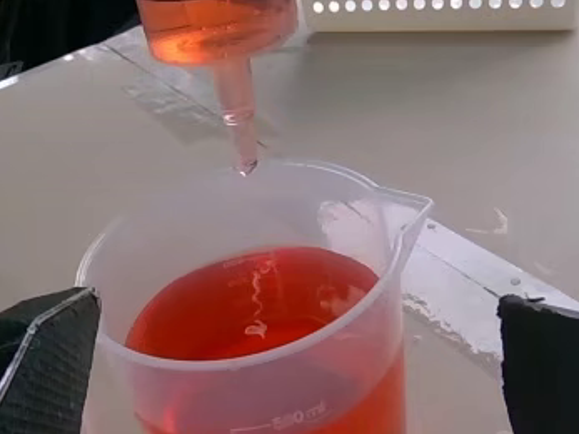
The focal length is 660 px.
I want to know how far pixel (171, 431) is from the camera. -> Approximately 17.3 centimetres
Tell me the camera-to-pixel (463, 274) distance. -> Approximately 29.7 centimetres
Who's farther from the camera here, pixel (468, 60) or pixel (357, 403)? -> Pixel (468, 60)
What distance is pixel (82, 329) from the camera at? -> Approximately 9.1 centimetres
